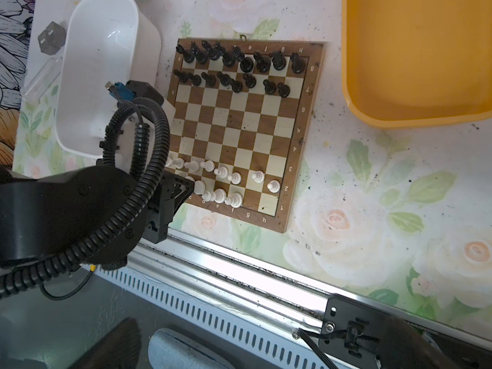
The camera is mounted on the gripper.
Does the board at 244,130 sit farther than 1 cm from the gripper's aim axis?
Answer:
Yes
Which way must the yellow tray at 444,17 move to be centred horizontally in the photo, right or left?
Answer:
left
Which lateral side of the fingertips, as seen in the photo, is the black chessmen at 296,61 on?
Answer:
right
From the gripper's fingertips, is the white chessmen at 234,200 farther than 20 cm away in a straight line?
Answer:
Yes
The yellow tray at 444,17 stays where it is. Does the board at 244,130 need to move up or down in the image to get there?
Answer:
up
